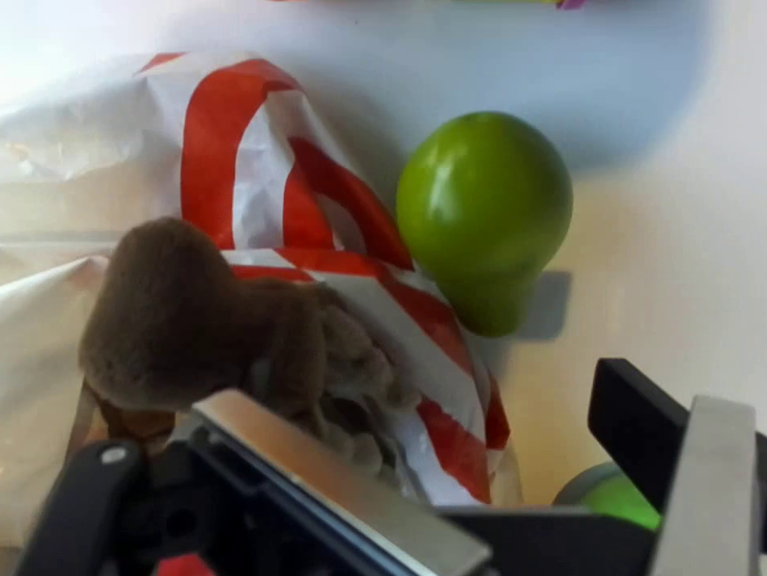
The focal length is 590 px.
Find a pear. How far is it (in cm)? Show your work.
Position in the image: (488, 205)
Endpoints: (440, 290), (526, 122)
Size in pixels = √((526 − 440)² + (290 − 122)²) = 189 px
Actual size ≈ 6.9 cm
Depth = focal length × actual size ÷ size in pixels = 590 × 6.9 ÷ 189 = 21.5 cm
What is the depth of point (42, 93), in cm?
23.6
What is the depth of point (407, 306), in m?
0.209
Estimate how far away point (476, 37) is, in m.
0.242
